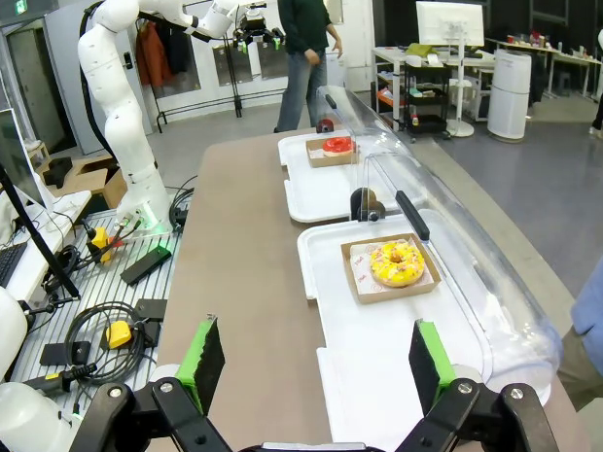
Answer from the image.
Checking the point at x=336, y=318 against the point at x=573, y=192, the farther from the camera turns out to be the point at x=573, y=192.
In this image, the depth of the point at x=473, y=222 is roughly forty-four centimetres.
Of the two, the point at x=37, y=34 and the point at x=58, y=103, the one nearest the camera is the point at x=37, y=34.
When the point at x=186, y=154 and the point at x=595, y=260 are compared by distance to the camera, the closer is the point at x=595, y=260.
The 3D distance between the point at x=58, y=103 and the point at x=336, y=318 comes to four hundred eighty-four centimetres.
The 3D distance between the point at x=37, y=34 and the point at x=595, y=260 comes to five hundred ninety centimetres.
